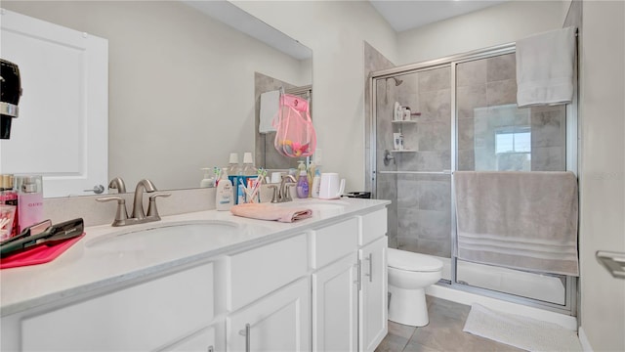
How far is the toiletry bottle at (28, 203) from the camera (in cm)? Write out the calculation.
Endpoints: (30, 175), (30, 225)
Physical span ~ 13.0 cm
Span in the image = 225 - 175 = 50 px
Focal length ~ 290 px
Distance = focal length * physical span / span in the image = 290 * 13.0 / 50 = 75.4 cm
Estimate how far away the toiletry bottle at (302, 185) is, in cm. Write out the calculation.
Endpoints: (302, 169), (302, 198)
Physical span ~ 18.1 cm
Span in the image = 198 - 169 = 29 px
Distance = focal length * physical span / span in the image = 290 * 18.1 / 29 = 181.0 cm
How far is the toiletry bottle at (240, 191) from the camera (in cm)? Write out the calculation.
Endpoints: (241, 179), (239, 204)
Physical span ~ 12.3 cm
Span in the image = sqrt((241 - 239)**2 + (204 - 179)**2) = 25 px
Distance = focal length * physical span / span in the image = 290 * 12.3 / 25 = 142.7 cm
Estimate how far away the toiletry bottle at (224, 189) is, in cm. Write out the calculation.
Endpoints: (224, 172), (224, 210)
Physical span ~ 17.5 cm
Span in the image = 210 - 172 = 38 px
Distance = focal length * physical span / span in the image = 290 * 17.5 / 38 = 133.6 cm
